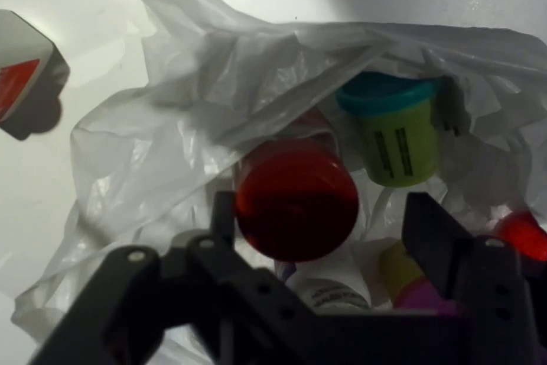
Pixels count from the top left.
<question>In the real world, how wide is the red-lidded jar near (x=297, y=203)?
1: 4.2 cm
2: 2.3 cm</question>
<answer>1</answer>
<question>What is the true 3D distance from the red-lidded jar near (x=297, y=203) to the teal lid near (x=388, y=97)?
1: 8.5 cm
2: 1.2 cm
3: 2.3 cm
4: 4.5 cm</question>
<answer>1</answer>
